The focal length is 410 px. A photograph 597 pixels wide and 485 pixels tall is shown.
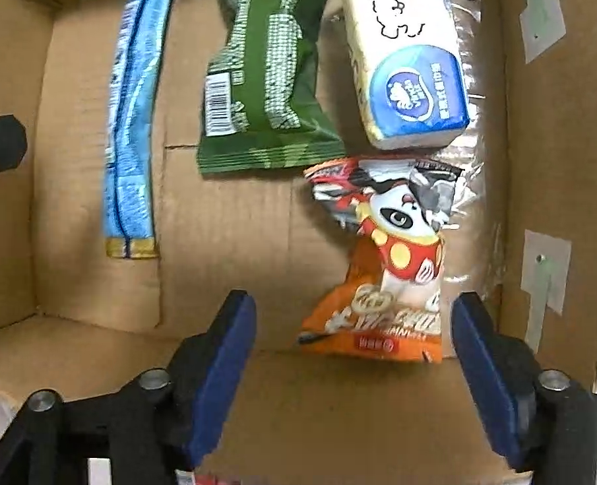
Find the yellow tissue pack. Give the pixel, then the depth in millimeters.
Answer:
(400, 43), 138 millimeters

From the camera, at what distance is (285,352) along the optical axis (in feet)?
0.756

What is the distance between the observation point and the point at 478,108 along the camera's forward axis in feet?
0.640

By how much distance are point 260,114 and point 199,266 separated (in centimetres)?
10.0

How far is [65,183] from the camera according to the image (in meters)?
0.248

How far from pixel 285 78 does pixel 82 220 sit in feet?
0.560

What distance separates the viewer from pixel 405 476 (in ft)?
0.401

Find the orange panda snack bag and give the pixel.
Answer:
(388, 268)

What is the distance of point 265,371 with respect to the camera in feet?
0.689

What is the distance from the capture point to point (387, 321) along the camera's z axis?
0.182 m

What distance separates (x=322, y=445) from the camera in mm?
146

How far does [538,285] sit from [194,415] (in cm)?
15.3

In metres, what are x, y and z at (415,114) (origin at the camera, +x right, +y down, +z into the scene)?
(0.043, -0.047, 0.141)

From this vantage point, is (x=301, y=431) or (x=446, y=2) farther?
(x=301, y=431)

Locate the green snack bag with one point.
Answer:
(270, 78)

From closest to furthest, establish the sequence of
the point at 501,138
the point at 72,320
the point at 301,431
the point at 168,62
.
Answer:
the point at 301,431 < the point at 501,138 < the point at 168,62 < the point at 72,320

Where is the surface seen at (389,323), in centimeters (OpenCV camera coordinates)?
(4.1, 3.8, 18.3)

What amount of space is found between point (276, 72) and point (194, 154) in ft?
0.269

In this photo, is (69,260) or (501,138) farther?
(69,260)

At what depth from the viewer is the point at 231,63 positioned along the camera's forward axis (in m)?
0.178
